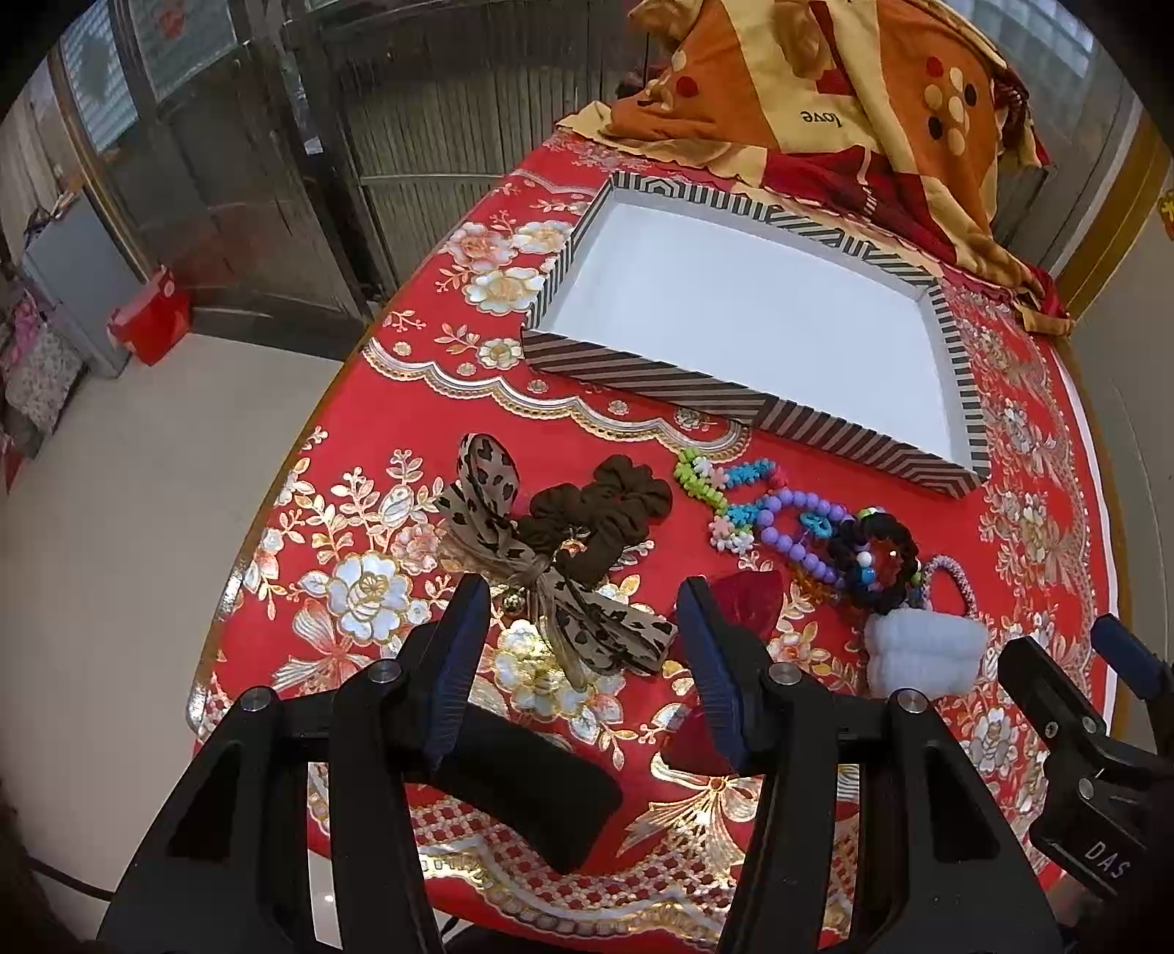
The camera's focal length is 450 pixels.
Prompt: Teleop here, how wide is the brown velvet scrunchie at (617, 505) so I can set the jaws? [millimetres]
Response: 64 mm.

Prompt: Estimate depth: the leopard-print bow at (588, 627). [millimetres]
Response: 204 mm.

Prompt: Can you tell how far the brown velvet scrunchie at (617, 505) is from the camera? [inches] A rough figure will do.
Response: 9 in.

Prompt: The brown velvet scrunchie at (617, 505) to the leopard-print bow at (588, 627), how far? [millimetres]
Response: 61 mm.

